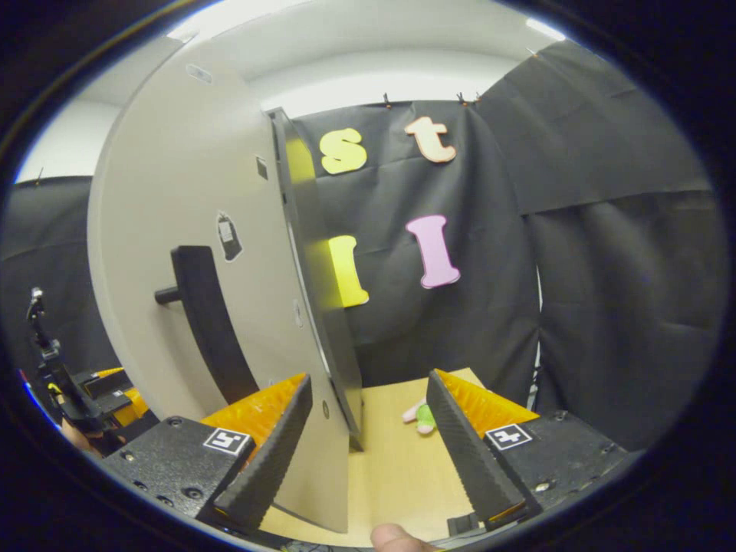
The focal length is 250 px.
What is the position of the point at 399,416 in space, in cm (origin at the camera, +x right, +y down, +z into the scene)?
(9.2, 44.4, 58.2)

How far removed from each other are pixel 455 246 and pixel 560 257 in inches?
17.39

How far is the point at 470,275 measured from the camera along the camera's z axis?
913mm

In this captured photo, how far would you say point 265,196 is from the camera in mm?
315

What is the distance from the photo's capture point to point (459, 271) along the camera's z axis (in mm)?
920

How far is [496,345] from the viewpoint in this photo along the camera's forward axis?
34.81 inches

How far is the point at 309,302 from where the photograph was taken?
1.268 feet

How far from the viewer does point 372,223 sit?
0.98 m

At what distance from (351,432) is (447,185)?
1031mm

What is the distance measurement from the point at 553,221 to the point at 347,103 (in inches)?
48.34

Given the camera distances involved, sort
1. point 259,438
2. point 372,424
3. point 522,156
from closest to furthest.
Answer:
point 259,438 < point 372,424 < point 522,156

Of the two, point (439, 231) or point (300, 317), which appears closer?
point (300, 317)

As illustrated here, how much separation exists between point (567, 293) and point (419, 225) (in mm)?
675

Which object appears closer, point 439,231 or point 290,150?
point 290,150

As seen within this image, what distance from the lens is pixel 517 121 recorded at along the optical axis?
74.9 cm

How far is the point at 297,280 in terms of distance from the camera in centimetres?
37.9

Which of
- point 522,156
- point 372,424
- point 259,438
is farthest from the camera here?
point 522,156

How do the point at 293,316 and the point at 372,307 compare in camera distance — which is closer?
the point at 293,316

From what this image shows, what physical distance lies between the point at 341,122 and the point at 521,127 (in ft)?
2.87

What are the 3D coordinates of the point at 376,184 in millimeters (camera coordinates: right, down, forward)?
(36, -447, 994)

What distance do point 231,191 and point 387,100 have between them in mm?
1306

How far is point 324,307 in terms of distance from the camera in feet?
1.42

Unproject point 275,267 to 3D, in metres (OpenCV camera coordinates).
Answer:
(-0.121, -0.012, 0.308)
